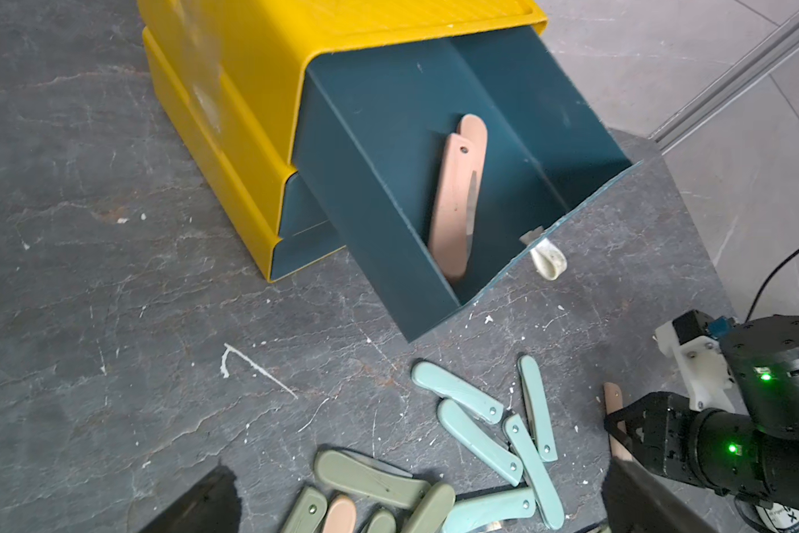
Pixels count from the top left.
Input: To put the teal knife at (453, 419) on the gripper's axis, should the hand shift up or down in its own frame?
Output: Down.
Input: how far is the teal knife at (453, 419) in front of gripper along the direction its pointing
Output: ~19.2 centimetres.
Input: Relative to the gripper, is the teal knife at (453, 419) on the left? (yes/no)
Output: No.
